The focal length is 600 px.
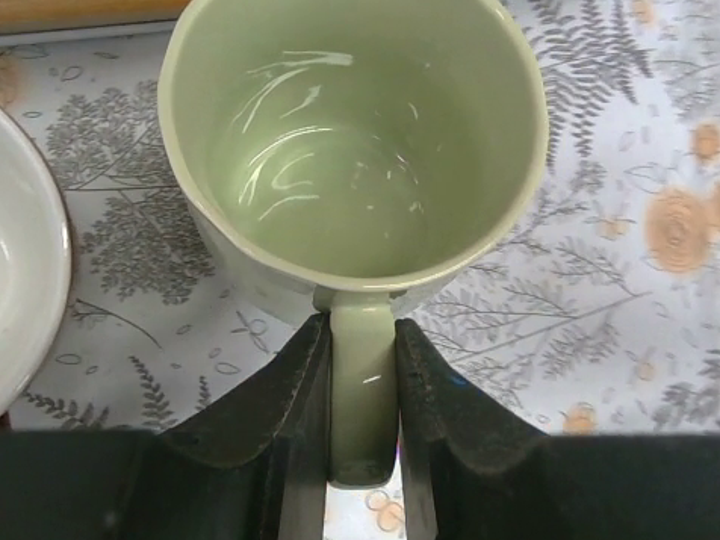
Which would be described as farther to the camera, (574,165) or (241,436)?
(574,165)

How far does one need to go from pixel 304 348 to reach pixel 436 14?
3.72 inches

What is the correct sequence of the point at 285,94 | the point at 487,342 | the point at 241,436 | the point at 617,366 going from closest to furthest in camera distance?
the point at 241,436, the point at 285,94, the point at 487,342, the point at 617,366

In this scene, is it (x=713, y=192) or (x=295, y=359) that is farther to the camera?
(x=713, y=192)

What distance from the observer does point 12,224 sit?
22.4 cm

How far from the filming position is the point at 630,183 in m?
0.306

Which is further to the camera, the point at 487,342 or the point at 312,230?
the point at 487,342

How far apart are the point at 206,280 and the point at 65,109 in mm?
86

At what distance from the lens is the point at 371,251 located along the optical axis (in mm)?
198

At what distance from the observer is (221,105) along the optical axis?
0.155 metres

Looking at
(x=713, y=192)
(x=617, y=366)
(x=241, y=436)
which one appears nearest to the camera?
(x=241, y=436)

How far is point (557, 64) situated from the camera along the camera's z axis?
0.974 feet

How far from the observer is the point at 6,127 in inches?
6.02

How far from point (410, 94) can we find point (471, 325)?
12.8cm

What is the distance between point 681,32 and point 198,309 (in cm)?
29.6

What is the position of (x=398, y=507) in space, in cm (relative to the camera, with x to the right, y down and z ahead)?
(1.7, 10.5, 26.3)

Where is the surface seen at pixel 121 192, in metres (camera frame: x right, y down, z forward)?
(-0.095, -0.031, 0.236)

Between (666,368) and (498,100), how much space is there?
0.217 metres

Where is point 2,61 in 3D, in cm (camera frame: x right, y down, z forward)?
(-13.7, -8.0, 22.6)

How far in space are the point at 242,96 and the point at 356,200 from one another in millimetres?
58

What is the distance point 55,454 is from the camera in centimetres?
3.4

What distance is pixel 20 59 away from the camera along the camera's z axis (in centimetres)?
22.8

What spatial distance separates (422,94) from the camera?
0.181m
